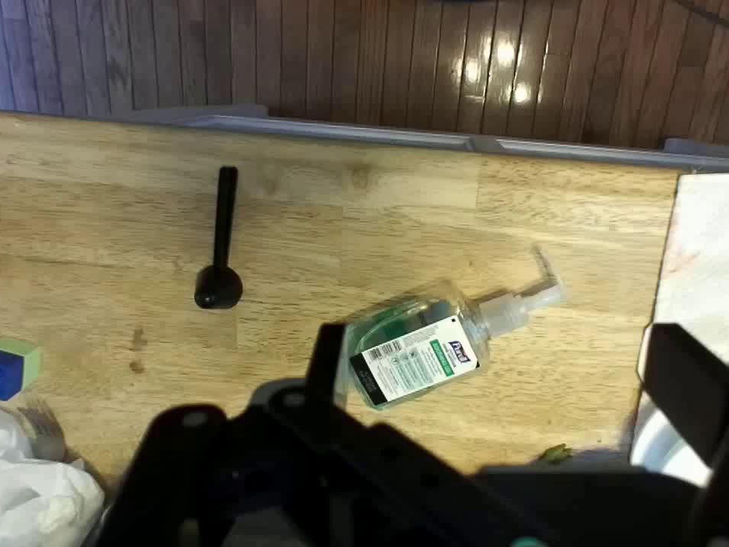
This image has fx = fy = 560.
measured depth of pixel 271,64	51 inches.
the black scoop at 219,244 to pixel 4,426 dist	10 inches.
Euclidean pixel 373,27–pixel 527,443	41 inches.
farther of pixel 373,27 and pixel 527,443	Pixel 373,27.
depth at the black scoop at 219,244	17 inches.
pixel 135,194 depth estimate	17 inches.
